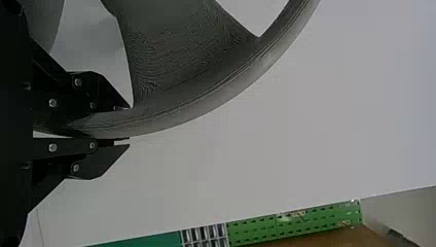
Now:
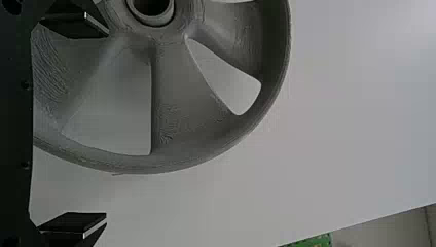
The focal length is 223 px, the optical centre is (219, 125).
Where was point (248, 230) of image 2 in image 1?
[241, 196]
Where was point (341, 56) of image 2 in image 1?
[355, 12]
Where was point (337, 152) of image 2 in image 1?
[343, 122]
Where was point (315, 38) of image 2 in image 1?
out of view
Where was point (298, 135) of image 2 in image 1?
[298, 103]
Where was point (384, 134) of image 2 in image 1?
[403, 102]
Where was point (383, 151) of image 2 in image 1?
[400, 122]
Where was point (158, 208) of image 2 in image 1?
[154, 172]
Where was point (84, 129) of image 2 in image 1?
hidden
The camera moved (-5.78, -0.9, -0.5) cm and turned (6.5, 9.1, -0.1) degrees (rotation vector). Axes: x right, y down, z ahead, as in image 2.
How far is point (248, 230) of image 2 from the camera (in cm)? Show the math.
In image 1: (241, 196)
Lens distortion: small
With the camera's turn undone = (241, 196) rotated by (-6.5, -9.1, 0.1) degrees = (205, 225)
Disparity in x = 205 - 248 = -43 px
Pixels from centre = 205 - 219 = -14 px
Depth = (focal length · move right - pixels from centre · move ahead) / disparity = (223 · (-5.78) - (-14) · (-0.5)) / (-43) = (-1288.94 - 7) / (-43) = -1295.94 / (-43) = 30.1 cm
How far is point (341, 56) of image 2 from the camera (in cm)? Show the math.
In image 1: (355, 12)
Lens distortion: small
With the camera's turn undone = (355, 12) rotated by (-6.5, -9.1, 0.1) degrees = (306, 49)
Disparity in x = 306 - 341 = -35 px
Pixels from centre = 306 - 219 = 87 px
Depth = (focal length · move right - pixels from centre · move ahead) / disparity = (223 · (-5.78) - 87 · (-0.5)) / (-35) = (-1288.94 - (-43.5)) / (-35) = -1245.44 / (-35) = 35.6 cm
